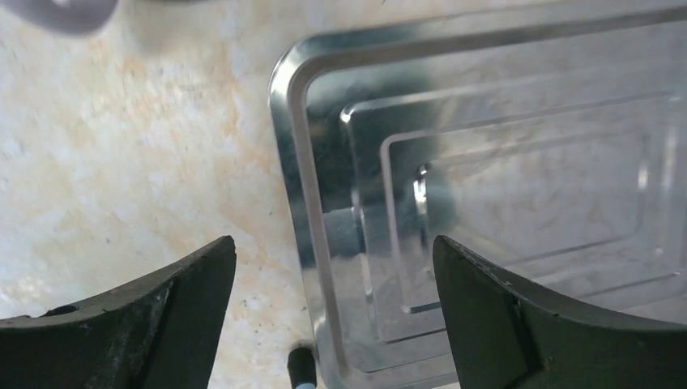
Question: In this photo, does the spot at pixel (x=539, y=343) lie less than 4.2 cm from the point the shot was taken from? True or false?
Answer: false

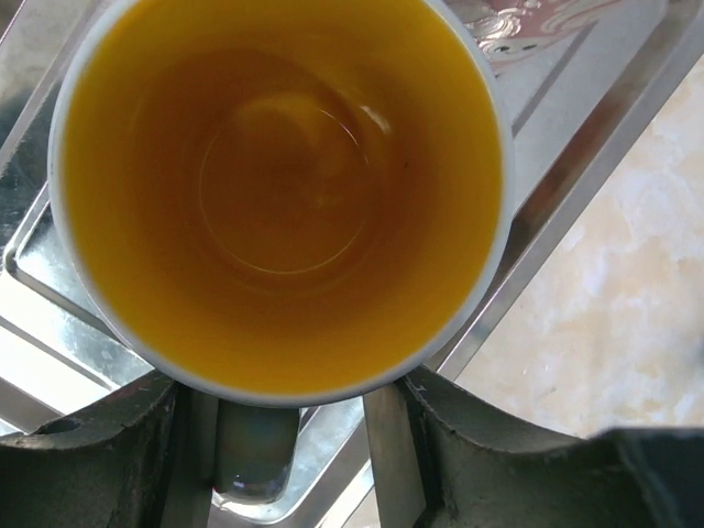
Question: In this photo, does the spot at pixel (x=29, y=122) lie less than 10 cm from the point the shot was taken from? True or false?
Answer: false

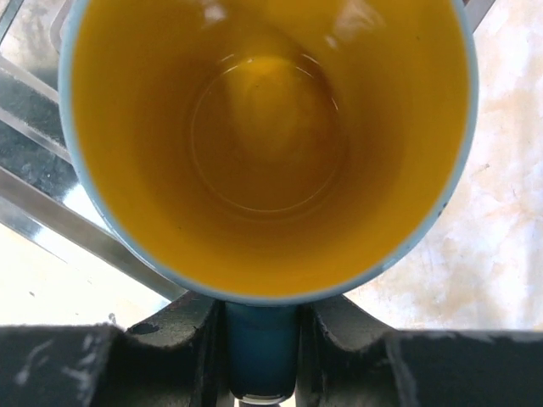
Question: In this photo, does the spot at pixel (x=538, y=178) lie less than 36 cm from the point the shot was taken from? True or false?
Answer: true

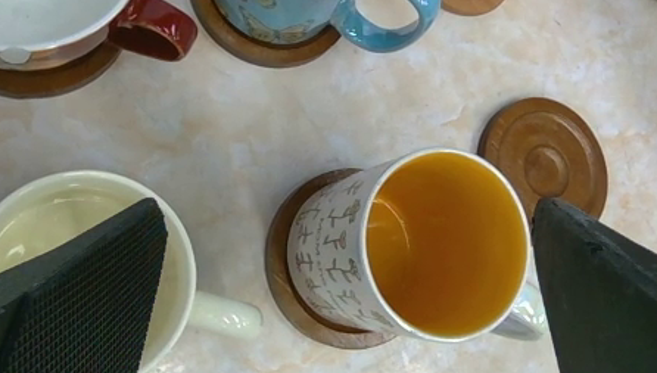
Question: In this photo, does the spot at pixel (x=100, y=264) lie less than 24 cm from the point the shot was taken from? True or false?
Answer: true

